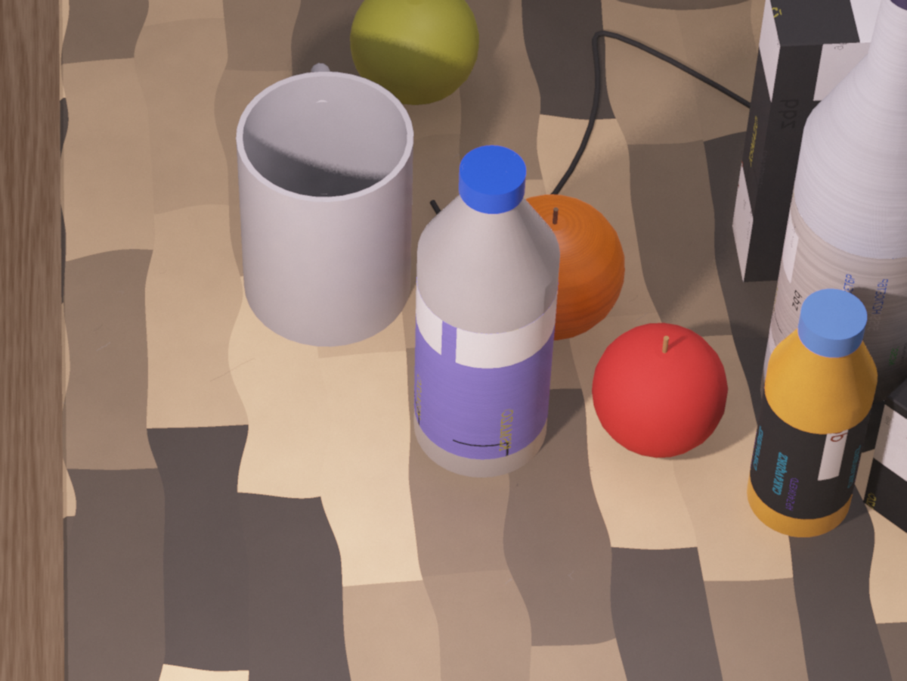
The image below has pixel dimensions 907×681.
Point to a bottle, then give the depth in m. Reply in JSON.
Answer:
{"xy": [485, 321], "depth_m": 1.342}

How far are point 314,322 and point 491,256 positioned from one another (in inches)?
6.82

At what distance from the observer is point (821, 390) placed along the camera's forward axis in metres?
1.337

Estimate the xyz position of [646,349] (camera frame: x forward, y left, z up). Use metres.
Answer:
(1.412, -0.093, -0.004)

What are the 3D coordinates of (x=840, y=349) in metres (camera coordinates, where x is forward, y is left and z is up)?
(1.322, -0.175, -0.004)

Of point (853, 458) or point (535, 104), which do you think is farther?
point (535, 104)

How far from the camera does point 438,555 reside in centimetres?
140.7

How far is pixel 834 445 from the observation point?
1.361 m

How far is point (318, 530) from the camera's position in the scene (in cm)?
141.4

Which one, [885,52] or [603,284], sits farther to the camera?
[603,284]

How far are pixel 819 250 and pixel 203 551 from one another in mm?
328

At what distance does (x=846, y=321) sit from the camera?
4.340 ft

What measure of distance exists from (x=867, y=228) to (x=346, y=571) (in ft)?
0.980

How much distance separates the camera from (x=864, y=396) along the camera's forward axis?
134.6 centimetres

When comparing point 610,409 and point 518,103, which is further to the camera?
point 518,103

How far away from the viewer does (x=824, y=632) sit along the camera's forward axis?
138.4 cm

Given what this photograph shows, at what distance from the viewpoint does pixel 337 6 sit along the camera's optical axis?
1.639 metres

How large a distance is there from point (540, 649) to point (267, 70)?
0.401 meters
